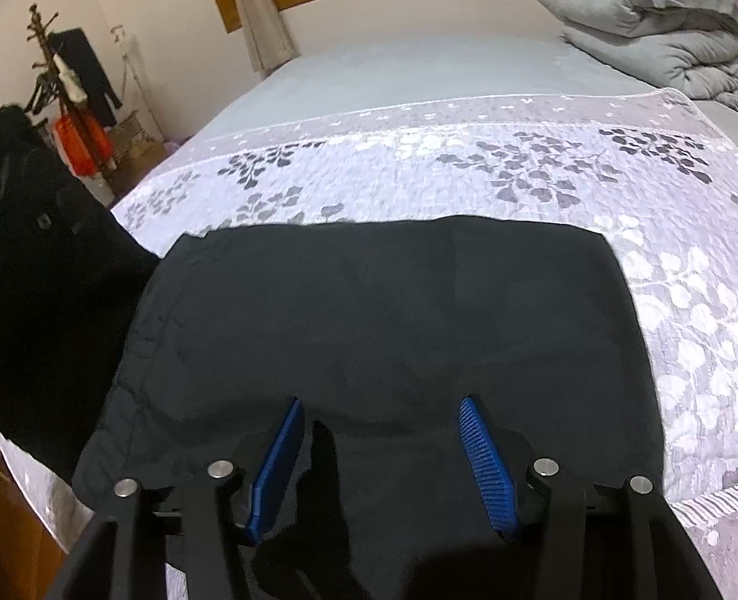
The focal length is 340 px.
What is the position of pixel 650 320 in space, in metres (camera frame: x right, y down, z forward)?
(0.182, 0.011, 0.166)

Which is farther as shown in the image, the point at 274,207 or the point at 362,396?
the point at 274,207

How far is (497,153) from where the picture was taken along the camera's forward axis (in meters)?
0.349

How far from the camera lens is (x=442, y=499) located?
4.38 inches

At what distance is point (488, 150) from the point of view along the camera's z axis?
1.176ft

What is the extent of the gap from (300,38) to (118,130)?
1288 mm

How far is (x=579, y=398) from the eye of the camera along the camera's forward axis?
12.2 cm

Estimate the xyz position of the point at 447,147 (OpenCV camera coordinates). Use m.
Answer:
(0.095, -0.188, 0.383)

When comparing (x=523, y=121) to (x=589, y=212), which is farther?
(x=523, y=121)

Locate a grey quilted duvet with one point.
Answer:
(662, 18)

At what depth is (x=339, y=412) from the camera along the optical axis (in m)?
0.142

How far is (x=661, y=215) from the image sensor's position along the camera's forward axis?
0.723 ft

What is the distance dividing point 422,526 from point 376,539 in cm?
1.8

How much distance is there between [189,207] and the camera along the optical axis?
1.448 feet

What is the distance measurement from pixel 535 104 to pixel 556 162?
23.7cm

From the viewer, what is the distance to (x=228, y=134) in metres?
0.708

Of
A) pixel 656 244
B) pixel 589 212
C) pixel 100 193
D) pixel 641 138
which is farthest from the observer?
pixel 100 193

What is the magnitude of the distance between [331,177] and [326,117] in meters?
0.300
